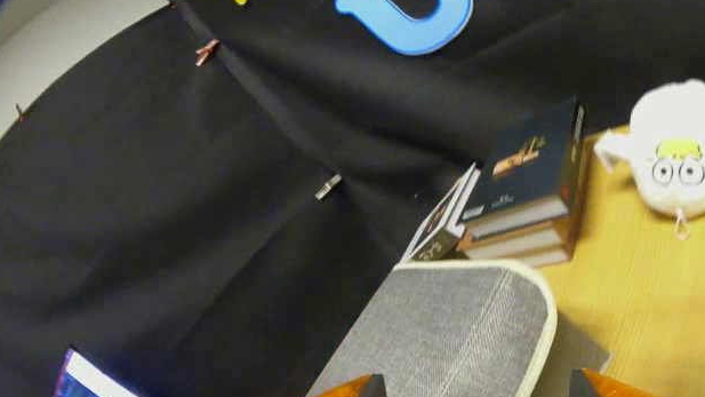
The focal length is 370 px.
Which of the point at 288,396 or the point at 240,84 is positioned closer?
the point at 288,396

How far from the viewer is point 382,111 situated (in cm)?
99.7

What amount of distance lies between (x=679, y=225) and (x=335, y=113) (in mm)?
968

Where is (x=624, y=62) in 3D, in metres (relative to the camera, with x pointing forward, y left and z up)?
(0.517, -0.469, 0.310)

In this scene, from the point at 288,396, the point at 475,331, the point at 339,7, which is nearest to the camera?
the point at 475,331

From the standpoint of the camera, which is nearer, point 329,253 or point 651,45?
point 651,45

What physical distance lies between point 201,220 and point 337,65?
64.5 centimetres

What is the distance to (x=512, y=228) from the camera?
0.44 metres

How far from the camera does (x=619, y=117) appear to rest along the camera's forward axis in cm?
59.4

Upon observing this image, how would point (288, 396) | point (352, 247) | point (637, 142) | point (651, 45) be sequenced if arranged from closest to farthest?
point (637, 142)
point (651, 45)
point (288, 396)
point (352, 247)

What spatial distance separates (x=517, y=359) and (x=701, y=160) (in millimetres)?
308

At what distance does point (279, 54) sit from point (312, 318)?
0.93 m

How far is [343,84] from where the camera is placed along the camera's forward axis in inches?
40.04

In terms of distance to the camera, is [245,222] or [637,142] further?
[245,222]

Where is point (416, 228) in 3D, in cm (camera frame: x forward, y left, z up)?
(120.0, -20.5, -11.0)

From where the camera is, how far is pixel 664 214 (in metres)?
0.34

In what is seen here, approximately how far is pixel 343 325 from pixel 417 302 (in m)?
0.90

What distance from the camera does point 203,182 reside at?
3.764 ft

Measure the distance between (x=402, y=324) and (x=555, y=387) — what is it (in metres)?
0.15

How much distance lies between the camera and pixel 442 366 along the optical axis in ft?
0.72

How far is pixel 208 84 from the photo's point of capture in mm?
1254

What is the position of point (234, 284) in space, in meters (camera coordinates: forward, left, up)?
(1.076, 0.371, -0.277)

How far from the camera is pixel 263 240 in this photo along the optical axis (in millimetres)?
1149
